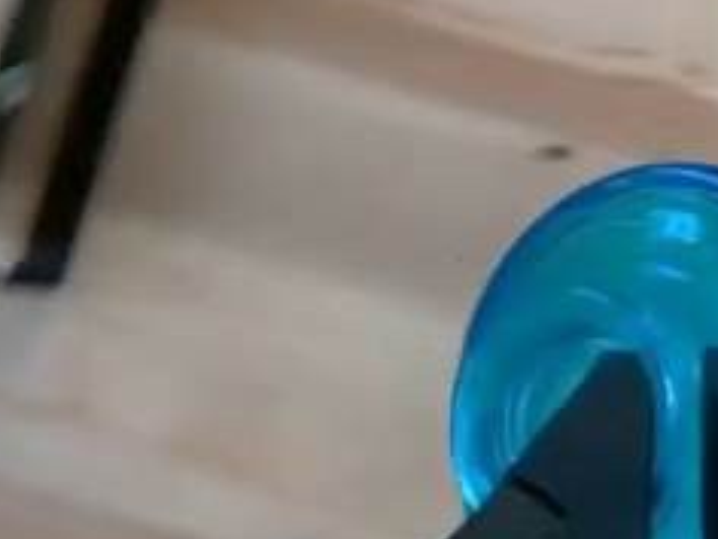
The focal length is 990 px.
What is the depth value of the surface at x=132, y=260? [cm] 22.6 centimetres or so.
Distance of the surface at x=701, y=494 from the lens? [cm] The surface at x=701, y=494 sits about 8.7 centimetres away.
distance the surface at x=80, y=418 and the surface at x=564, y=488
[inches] I get 6.7 inches.
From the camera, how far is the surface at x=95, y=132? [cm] About 22.8 centimetres.
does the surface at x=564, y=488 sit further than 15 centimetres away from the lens no
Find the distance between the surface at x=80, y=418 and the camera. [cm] Roughly 22.6 centimetres.
